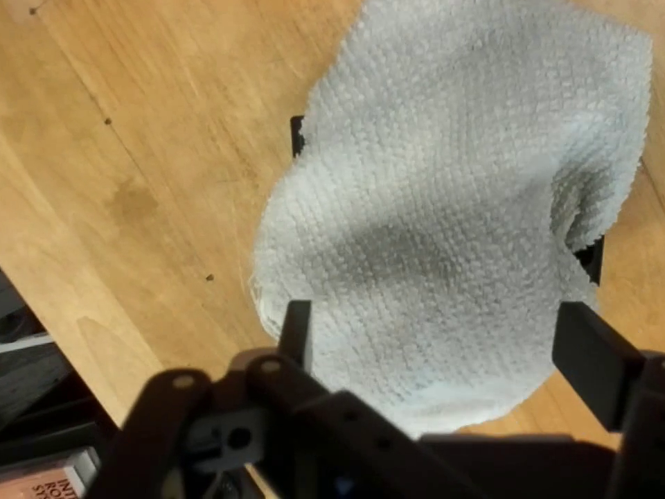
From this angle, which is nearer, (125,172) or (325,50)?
(325,50)

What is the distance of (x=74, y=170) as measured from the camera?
1.267 ft

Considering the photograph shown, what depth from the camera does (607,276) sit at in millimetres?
352

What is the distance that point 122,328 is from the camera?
1.363 feet

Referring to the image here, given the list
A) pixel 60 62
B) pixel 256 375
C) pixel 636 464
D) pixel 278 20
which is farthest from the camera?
pixel 60 62

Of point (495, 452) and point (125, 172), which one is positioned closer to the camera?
point (495, 452)

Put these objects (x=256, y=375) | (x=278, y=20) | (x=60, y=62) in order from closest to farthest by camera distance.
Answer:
(x=256, y=375), (x=278, y=20), (x=60, y=62)

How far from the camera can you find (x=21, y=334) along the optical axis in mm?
1451

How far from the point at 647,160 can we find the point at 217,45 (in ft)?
0.97

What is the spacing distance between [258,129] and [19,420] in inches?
42.51

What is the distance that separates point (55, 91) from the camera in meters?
0.37

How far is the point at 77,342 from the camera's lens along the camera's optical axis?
425 millimetres

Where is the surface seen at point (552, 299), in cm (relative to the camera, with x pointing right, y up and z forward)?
(7.7, -1.8, 17.7)

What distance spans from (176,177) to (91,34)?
0.365 feet

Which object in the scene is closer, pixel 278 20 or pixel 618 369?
pixel 618 369

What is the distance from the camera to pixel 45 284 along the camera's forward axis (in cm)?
41.5

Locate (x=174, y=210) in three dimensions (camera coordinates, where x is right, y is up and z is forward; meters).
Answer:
(-0.119, 0.029, 0.383)

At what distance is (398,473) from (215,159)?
0.32 metres

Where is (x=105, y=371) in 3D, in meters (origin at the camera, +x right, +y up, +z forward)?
(-0.190, -0.102, 0.428)

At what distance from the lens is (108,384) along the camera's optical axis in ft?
1.42

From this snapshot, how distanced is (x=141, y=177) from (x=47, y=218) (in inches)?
3.44

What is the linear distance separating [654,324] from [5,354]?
66.54 inches

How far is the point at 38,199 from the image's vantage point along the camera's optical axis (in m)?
0.40
